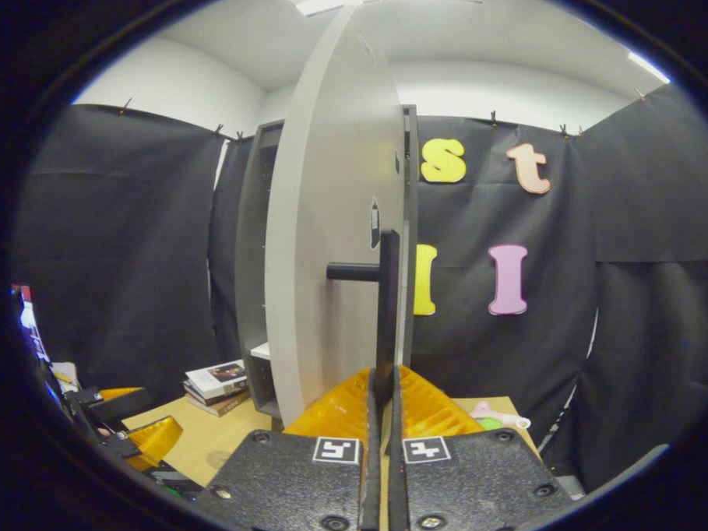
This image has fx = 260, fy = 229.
Could you estimate how far point (467,309) is from the camera?
1: 90.6 cm 2: 46.0 cm
=> 1
What's the distance from my viewpoint to point (522,338)?
1: 168.6 cm 2: 82.0 cm
=> 2
ok so point (231,435) and point (514,130), which one is further away from the camera in this shot
1: point (514,130) 2: point (231,435)
=> 1
If I'm looking through this camera, how far away is point (224,299)?
1: 55.9 cm 2: 28.8 cm 3: 210.4 cm 4: 108.5 cm
=> 4
Tell me the distance from the camera to point (435,342).
1: 512.2 cm 2: 291.5 cm 3: 165.9 cm 4: 94.4 cm
=> 4
Distance from camera to point (507,327): does it exceed 62 cm?
1: No 2: Yes
=> 2
Judging from the image, how far is point (231,435) from point (435,342)?
1: 159.5 cm 2: 87.3 cm
=> 2
